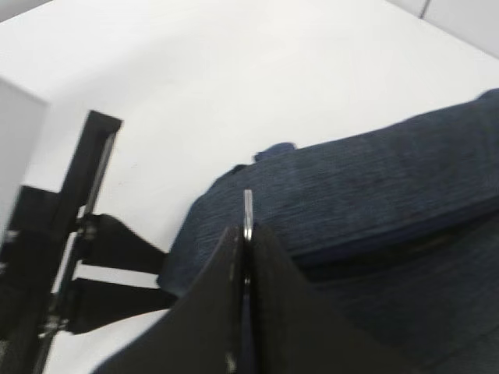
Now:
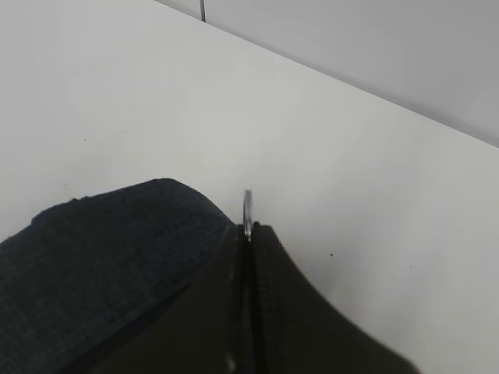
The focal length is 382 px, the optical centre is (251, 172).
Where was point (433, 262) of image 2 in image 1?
out of view
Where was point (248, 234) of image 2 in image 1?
on the gripper
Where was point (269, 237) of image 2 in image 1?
on the gripper
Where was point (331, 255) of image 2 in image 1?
out of view
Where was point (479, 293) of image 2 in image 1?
out of view
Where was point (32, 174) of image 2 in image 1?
[261, 110]
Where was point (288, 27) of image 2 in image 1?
out of view
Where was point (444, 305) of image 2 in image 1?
out of view
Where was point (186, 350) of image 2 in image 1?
on the gripper
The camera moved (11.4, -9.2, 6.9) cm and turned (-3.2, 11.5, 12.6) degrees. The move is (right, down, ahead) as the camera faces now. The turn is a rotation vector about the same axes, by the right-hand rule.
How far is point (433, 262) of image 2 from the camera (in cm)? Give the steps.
Match in image 1: out of view, so can't triangulate
Depth: about 31.7 cm
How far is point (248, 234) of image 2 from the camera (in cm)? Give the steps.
Match in image 1: it moves with the camera, so can't triangulate
Depth: about 11.0 cm
